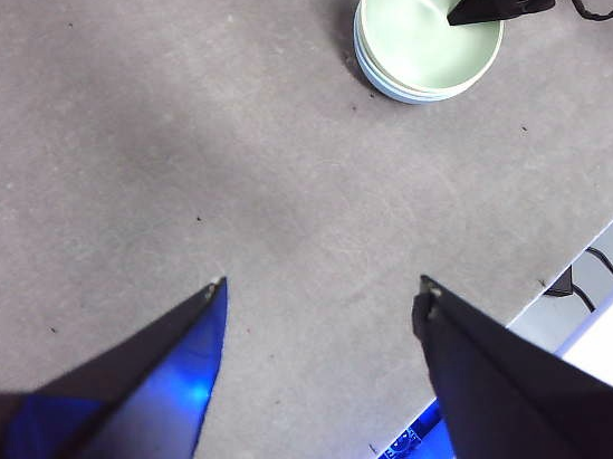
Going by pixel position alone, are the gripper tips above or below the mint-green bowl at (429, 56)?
below
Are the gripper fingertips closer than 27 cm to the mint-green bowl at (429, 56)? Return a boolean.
false
